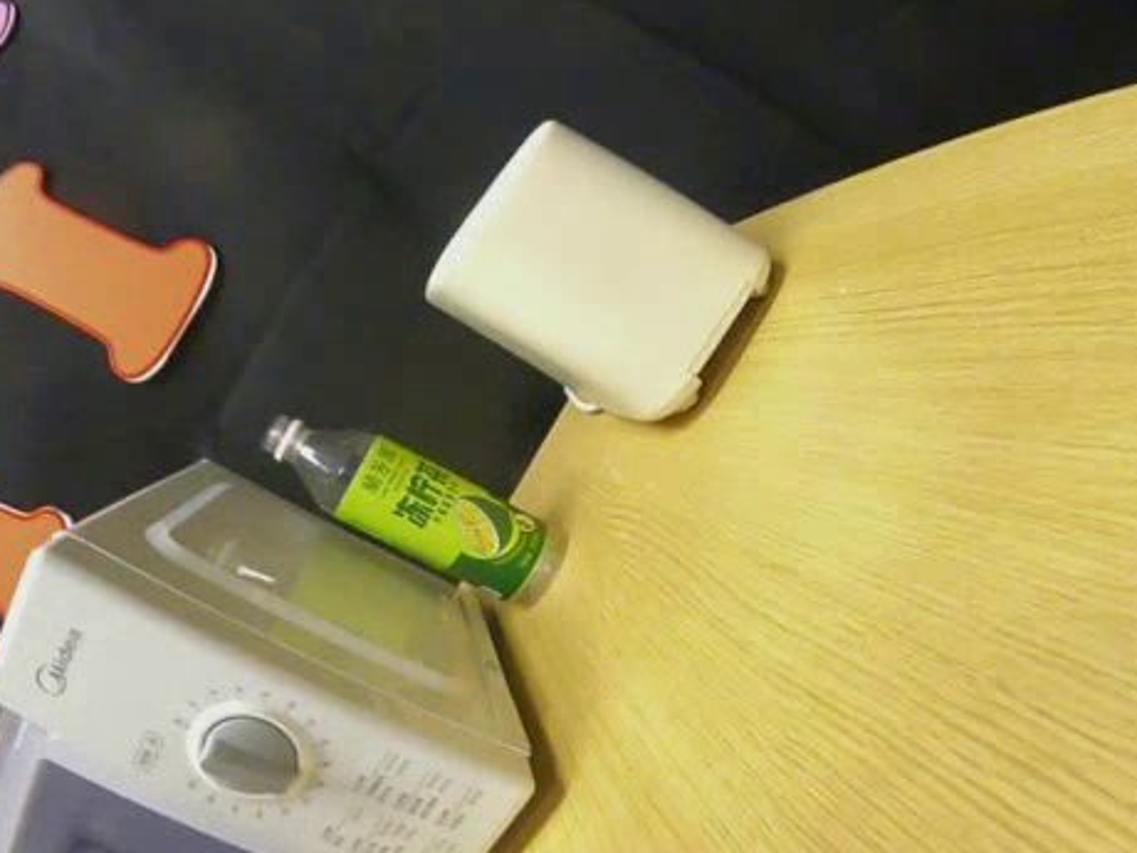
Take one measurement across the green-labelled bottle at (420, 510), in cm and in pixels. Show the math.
Real size ≈ 19.8 cm
Edges: (263, 428), (532, 570)
Size in pixels = √((532 − 263)² + (570 − 428)²) = 304 px
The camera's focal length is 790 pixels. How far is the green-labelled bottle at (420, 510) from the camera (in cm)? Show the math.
Depth = focal length × real size / size in pixels = 790 × 19.8 / 304 = 51.5 cm
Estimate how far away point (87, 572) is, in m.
0.273
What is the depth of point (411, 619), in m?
0.429
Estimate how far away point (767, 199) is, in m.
0.711
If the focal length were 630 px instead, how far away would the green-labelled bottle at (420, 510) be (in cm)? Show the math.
Depth = focal length × real size / size in pixels = 630 × 19.8 / 304 = 41.0 cm
